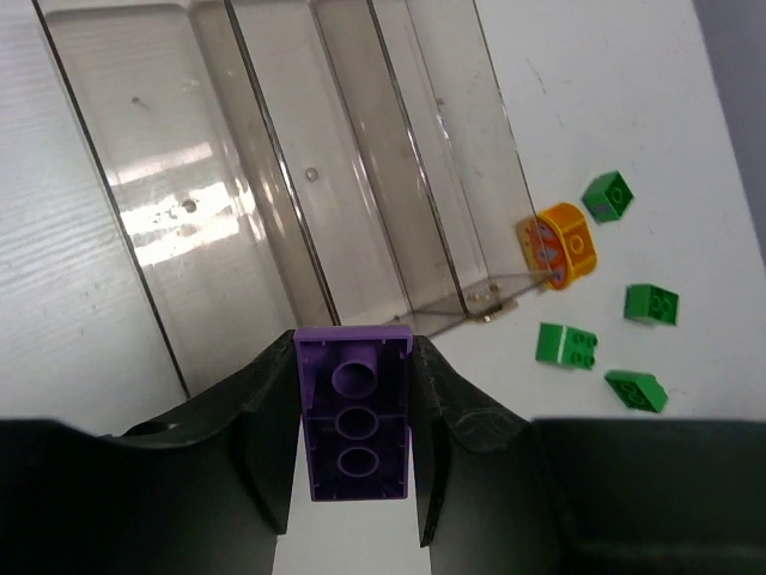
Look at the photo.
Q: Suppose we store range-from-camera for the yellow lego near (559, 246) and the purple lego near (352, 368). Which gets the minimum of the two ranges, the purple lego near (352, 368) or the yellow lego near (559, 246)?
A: The purple lego
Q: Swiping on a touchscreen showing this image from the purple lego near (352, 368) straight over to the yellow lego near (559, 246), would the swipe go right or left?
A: Right
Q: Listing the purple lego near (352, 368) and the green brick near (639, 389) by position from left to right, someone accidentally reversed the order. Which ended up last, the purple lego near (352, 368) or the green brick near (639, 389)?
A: The purple lego
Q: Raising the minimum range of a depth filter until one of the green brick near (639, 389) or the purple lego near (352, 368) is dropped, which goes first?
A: The purple lego
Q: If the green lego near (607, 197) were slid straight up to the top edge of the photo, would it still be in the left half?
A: No
